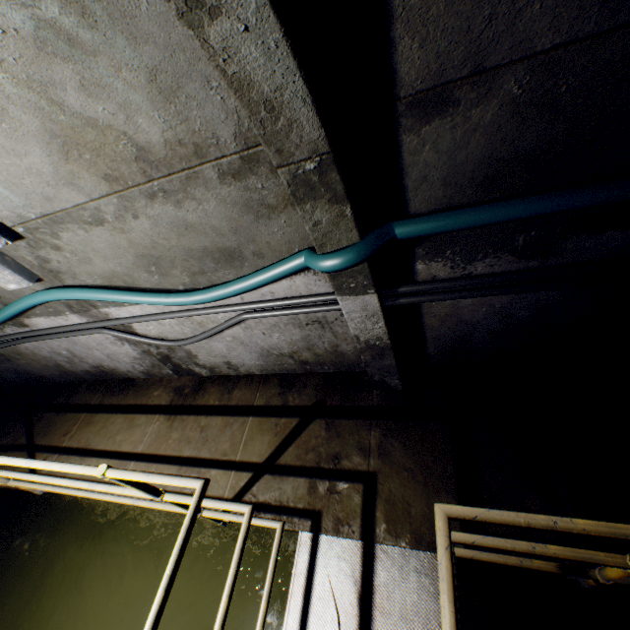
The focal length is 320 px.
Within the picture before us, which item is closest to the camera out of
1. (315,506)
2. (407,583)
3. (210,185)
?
(210,185)

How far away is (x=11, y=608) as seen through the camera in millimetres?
3719

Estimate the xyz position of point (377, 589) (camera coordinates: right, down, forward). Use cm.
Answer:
(40, 176, 202)

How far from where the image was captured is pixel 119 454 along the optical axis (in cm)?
346

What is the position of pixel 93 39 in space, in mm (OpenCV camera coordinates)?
(-802, -995, 1139)

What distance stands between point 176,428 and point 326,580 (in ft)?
6.95

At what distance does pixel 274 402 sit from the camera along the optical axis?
3.24 meters

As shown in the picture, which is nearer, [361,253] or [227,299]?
[361,253]

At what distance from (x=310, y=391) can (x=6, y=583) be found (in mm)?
4693

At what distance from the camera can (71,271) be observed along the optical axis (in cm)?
267

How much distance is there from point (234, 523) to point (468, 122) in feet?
13.1

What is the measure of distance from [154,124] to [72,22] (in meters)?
0.42

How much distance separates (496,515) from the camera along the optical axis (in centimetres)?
110

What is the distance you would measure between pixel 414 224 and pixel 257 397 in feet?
8.04

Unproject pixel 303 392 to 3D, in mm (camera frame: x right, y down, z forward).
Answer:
(-115, 786, 3205)

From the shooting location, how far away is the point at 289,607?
211 cm

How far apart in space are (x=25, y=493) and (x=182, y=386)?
3199 millimetres

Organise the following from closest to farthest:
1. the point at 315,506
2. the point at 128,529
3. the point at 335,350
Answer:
the point at 315,506 < the point at 335,350 < the point at 128,529

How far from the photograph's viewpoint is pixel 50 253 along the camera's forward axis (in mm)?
2502

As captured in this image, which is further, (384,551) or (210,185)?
(384,551)

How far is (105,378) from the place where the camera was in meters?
4.43

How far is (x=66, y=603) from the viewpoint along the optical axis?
11.6 ft

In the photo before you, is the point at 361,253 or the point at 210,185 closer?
the point at 361,253
